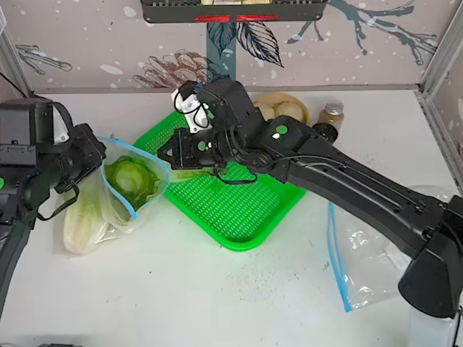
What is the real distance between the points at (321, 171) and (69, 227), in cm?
57.6
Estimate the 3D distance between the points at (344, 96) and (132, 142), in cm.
64.0
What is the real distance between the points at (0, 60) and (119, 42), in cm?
32.5
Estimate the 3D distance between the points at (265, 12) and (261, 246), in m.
0.490
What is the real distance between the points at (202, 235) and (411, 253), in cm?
46.2
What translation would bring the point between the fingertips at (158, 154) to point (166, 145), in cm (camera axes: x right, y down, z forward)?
1.6, -1.6, -2.3
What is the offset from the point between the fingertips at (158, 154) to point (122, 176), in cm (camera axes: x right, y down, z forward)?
-7.8, 4.7, 6.1
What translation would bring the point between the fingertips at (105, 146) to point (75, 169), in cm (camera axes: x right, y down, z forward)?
-1.4, 2.7, -12.1
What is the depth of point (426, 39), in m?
1.188
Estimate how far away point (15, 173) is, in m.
0.477
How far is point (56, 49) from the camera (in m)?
1.174
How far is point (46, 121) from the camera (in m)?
0.540
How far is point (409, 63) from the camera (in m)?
1.242
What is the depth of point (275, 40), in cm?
118.4
